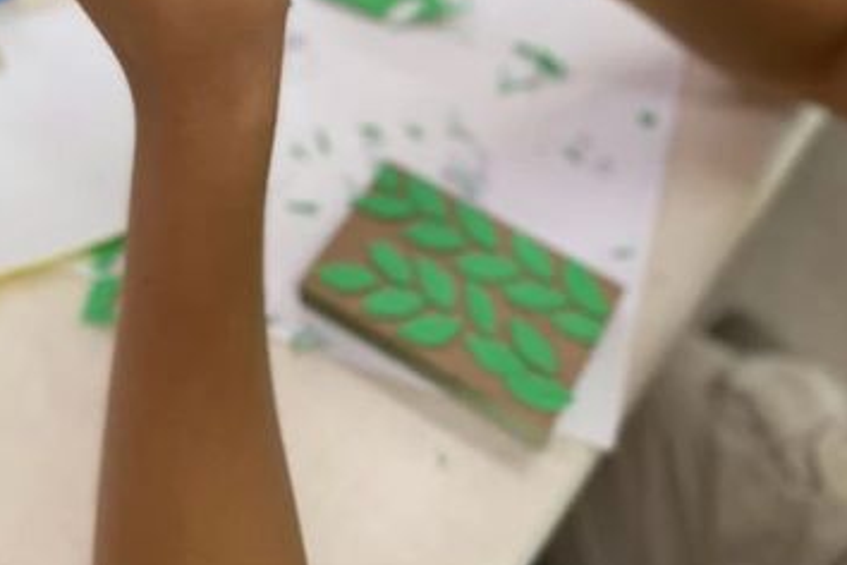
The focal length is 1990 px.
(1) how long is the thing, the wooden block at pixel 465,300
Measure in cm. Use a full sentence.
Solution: Measured along its longest side, the wooden block at pixel 465,300 is about 8.3 cm.
